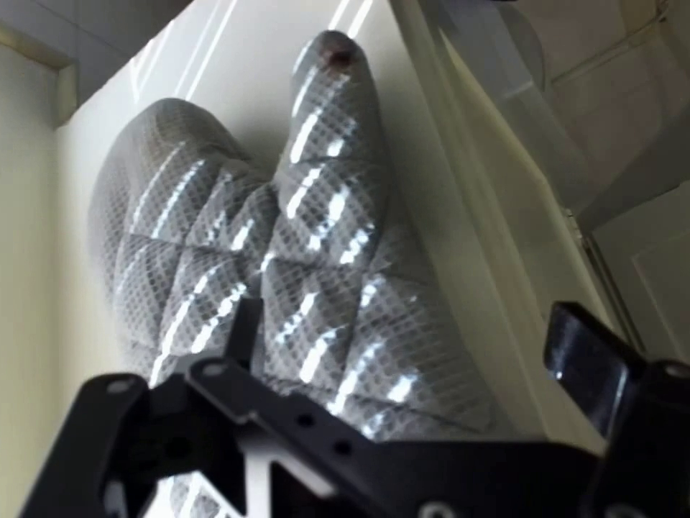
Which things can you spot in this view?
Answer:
I can see a quilted oven mitt, a black gripper, a pale surface it lies on, and some pale panels to the side.
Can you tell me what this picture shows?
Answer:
A black gripper is poised over a grey quilted oven mitt lying on a pale surface, with bright stripes of light falling across it.
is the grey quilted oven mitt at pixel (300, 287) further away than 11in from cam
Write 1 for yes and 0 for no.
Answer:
0
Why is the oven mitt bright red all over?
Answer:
It isn't red all over; the mitt is grey, with a small dark reddish-brown mark at the tip of its thumb.
